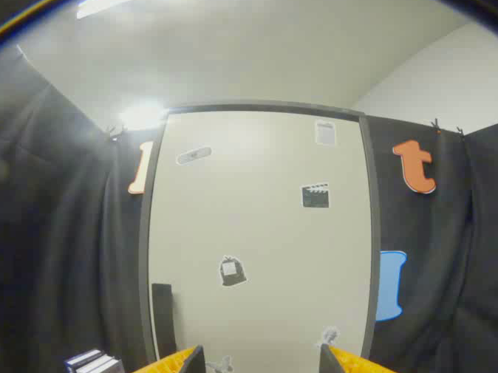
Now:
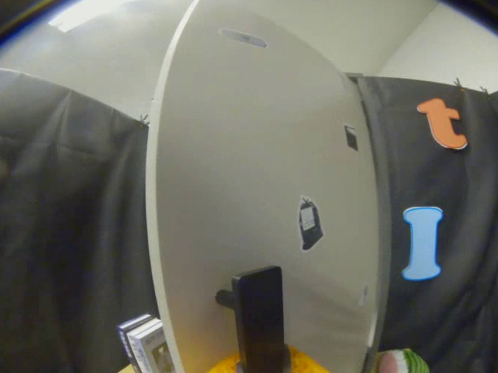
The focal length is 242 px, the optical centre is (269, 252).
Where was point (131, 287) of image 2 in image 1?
[75, 318]
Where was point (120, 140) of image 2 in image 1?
[81, 151]
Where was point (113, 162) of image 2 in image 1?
[70, 174]
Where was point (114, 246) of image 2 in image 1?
[65, 267]
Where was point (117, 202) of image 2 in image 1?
[72, 219]
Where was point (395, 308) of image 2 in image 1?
hidden
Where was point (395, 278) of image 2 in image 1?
hidden
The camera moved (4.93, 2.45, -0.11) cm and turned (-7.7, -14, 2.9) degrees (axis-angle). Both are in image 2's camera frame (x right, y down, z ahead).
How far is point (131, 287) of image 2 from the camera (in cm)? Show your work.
Same point in image 1: (75, 318)
Lens distortion: too large to triangulate
Depth by eye ≈ 90.6 cm
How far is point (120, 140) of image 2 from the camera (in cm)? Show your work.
Same point in image 1: (81, 151)
Lens distortion: too large to triangulate
Depth by eye ≈ 83.0 cm
